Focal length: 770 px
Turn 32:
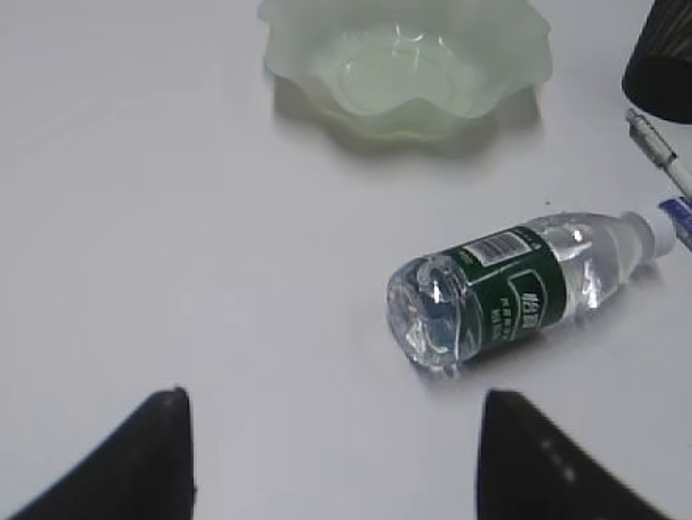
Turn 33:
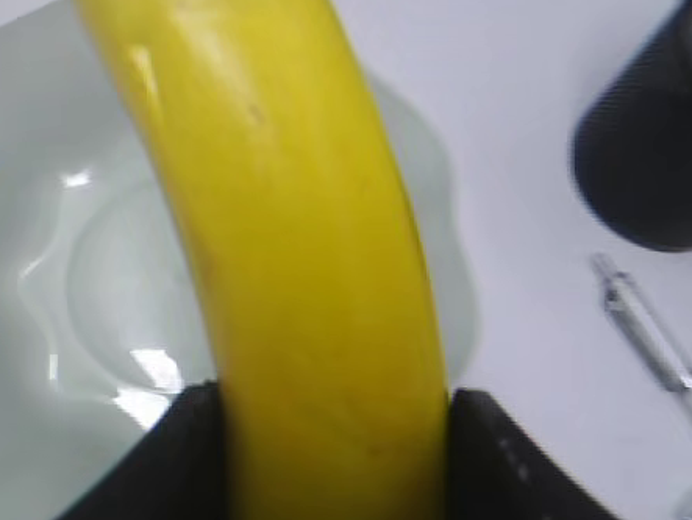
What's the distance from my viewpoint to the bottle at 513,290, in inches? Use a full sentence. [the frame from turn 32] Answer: The distance from the camera to the bottle at 513,290 is 15.7 inches.
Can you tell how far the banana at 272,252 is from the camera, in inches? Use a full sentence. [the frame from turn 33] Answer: In camera coordinates, the banana at 272,252 has a depth of 3.6 inches.
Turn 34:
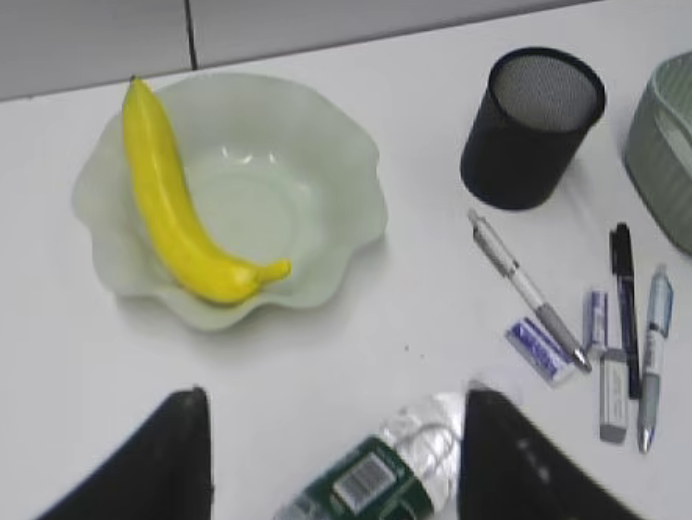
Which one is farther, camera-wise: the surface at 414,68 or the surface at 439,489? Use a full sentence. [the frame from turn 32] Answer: Of the surface at 414,68 and the surface at 439,489, the more remote from the camera is the surface at 414,68.
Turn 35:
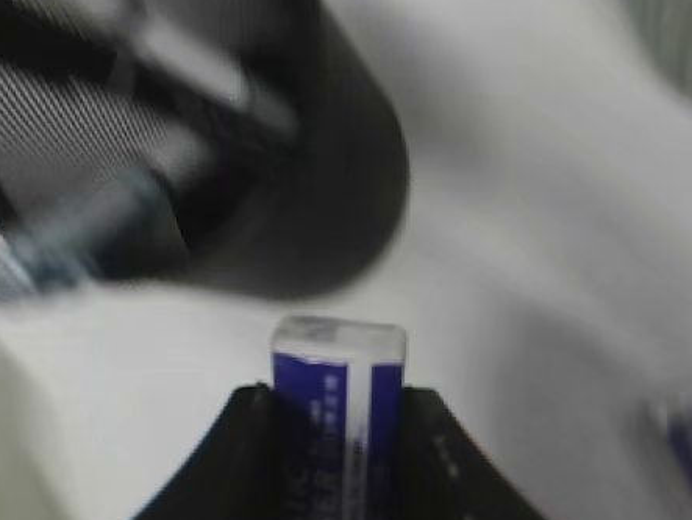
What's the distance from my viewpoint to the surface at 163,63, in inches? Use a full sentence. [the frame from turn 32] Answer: Looking through the camera, the surface at 163,63 is about 23.4 inches away.
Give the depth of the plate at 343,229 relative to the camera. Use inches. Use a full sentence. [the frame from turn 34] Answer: In camera coordinates, the plate at 343,229 has a depth of 21.8 inches.
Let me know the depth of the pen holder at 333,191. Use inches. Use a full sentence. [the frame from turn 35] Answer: From where the picture was taken, the pen holder at 333,191 is about 6.4 inches away.
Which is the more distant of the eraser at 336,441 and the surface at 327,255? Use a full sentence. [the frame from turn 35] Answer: Ranking the eraser at 336,441 and the surface at 327,255 by depth, the farther comes out as the surface at 327,255.
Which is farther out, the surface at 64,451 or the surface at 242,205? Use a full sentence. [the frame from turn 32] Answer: Of the pair the surface at 64,451 and the surface at 242,205, the one farther out is the surface at 242,205.
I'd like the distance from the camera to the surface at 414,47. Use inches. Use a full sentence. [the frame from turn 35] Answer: The camera sees the surface at 414,47 at a depth of 9.3 inches.
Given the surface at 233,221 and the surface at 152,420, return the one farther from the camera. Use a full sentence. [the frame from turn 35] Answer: In terms of distance to the camera, between the surface at 233,221 and the surface at 152,420 the larger belongs to the surface at 152,420.
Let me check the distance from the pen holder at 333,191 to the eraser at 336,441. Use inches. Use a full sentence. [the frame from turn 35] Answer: The Euclidean distance from the pen holder at 333,191 to the eraser at 336,441 measures 2.6 inches.
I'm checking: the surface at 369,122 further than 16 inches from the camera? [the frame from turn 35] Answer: nope
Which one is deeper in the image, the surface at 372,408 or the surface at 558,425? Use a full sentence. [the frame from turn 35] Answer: From the camera's viewpoint, the farther of the surface at 558,425 and the surface at 372,408 is the surface at 558,425.
